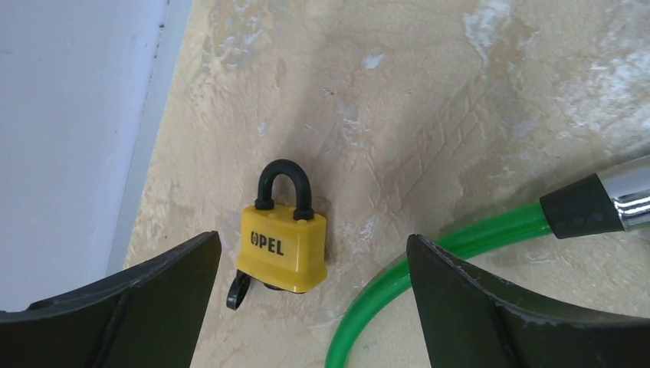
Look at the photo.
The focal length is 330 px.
Tell me how far the end effector's fingertips are from the yellow padlock at <280, 260>. Reply in plain English. -> The yellow padlock at <280, 260> is 26 mm away.
